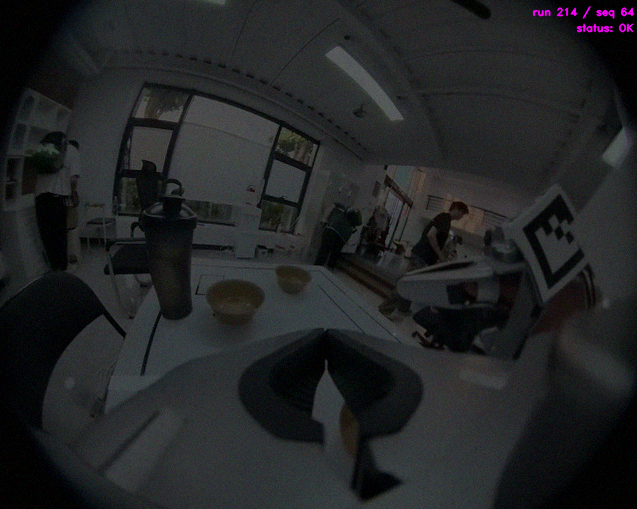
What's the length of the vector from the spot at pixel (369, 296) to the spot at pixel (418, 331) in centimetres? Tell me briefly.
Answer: It's about 94 cm.
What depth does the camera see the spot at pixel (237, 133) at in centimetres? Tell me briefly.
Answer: I'd estimate 201 cm.
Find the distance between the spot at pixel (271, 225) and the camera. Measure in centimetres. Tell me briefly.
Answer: That's 322 cm.
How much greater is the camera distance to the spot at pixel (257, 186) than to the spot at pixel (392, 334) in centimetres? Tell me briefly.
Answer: It's 174 cm farther away.
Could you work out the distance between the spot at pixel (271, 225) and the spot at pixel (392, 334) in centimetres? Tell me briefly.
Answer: Straight line: 327 cm.
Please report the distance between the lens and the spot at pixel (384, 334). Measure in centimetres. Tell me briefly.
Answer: It's about 36 cm away.
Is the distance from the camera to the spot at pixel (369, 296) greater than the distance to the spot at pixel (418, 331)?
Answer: yep
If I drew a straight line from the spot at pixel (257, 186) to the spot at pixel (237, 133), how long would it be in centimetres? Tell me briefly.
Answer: approx 118 cm
